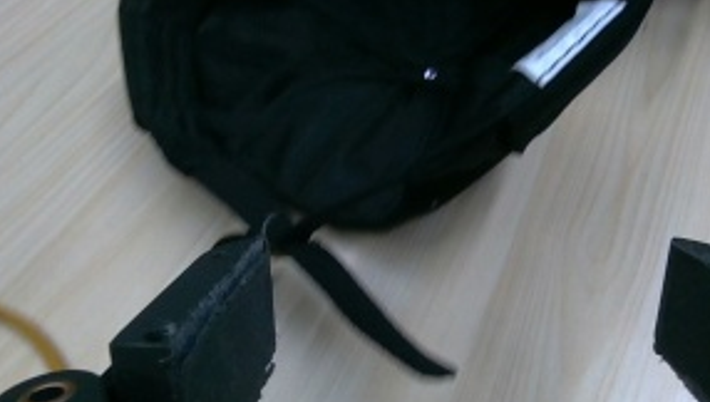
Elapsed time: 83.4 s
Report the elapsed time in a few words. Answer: 83.4 seconds
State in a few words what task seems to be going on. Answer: Possibly picking up a black cap
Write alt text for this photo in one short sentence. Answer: A black cap lies on a light wood-grain surface near dark gripper jaws.
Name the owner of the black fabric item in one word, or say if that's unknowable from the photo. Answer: Unknown
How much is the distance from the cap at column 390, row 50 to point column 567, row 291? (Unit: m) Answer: Roughly 0.154m.
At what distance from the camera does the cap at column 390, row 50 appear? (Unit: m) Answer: Roughly 0.286m.
